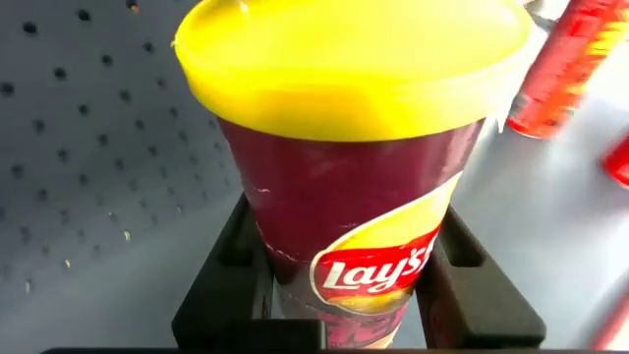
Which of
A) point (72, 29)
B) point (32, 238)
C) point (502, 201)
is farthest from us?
point (502, 201)

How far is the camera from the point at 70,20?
18.0 centimetres

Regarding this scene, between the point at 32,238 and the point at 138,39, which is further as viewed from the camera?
the point at 32,238

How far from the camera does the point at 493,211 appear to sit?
32.3 centimetres

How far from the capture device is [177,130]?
263 mm

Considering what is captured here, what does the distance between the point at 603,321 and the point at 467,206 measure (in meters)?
0.13

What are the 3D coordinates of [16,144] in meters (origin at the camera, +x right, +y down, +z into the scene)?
(-0.185, -0.024, 0.200)

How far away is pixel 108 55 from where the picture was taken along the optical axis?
0.662ft

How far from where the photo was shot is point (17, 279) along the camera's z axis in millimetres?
252

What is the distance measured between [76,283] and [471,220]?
359 mm

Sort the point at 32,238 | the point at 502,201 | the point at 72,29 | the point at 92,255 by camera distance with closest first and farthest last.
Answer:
1. the point at 72,29
2. the point at 32,238
3. the point at 92,255
4. the point at 502,201

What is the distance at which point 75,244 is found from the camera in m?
0.27

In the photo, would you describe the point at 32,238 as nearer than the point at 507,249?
Yes

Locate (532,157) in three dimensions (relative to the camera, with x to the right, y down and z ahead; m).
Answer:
(0.256, -0.030, 0.380)

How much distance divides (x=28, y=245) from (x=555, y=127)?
525 millimetres

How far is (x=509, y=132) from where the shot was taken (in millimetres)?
412

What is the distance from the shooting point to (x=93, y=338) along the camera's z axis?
0.24 m

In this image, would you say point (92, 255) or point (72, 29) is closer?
point (72, 29)

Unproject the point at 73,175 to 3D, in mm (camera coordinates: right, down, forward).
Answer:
(-175, -5, 233)

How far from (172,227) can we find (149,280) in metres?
0.05

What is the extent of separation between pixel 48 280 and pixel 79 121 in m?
0.15

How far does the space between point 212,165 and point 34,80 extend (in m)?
0.14

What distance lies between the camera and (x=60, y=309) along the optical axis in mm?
257
